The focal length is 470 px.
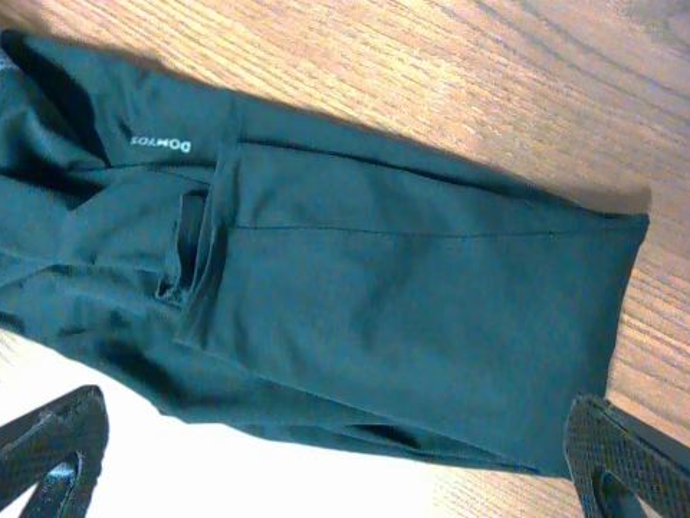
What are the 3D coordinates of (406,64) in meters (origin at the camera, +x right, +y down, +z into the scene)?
(0.038, -0.121, 0.289)

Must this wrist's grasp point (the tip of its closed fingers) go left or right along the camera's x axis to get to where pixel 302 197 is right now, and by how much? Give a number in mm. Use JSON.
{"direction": "left", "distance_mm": 24}

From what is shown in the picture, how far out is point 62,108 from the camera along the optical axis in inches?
12.27

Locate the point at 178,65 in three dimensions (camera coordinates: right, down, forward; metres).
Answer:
(-0.113, -0.131, 0.312)

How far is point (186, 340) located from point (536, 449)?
21.3 cm

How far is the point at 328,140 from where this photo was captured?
0.956 feet

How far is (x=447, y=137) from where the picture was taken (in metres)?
0.284

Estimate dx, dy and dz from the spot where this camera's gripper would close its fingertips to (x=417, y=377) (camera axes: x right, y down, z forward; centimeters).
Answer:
(4.3, 3.3, 17.2)

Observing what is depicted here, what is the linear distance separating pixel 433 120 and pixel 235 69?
0.134m

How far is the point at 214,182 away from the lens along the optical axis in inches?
11.50

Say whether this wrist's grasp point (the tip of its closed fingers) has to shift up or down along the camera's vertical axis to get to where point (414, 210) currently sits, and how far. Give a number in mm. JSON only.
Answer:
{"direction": "up", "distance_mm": 63}

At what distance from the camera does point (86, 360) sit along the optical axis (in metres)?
0.309

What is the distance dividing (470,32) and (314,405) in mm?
245

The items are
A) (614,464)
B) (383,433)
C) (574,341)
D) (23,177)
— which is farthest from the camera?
(23,177)

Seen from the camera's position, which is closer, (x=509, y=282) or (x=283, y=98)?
(x=509, y=282)

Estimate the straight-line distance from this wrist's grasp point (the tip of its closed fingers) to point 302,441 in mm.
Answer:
213

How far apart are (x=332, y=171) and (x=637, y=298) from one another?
19.0cm

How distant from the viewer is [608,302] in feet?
0.861

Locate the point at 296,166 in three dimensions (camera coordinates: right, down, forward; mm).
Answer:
(-30, -57, 289)

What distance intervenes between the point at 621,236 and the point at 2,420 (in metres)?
0.428

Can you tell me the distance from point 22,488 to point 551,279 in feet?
0.843

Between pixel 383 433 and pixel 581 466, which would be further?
pixel 383 433

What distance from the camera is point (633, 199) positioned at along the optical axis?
0.876 ft

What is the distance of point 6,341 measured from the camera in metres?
0.330

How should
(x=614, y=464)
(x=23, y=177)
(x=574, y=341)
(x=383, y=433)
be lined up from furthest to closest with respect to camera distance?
(x=23, y=177) > (x=383, y=433) > (x=574, y=341) > (x=614, y=464)

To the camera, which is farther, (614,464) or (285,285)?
(285,285)

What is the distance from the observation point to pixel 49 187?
30.3 cm
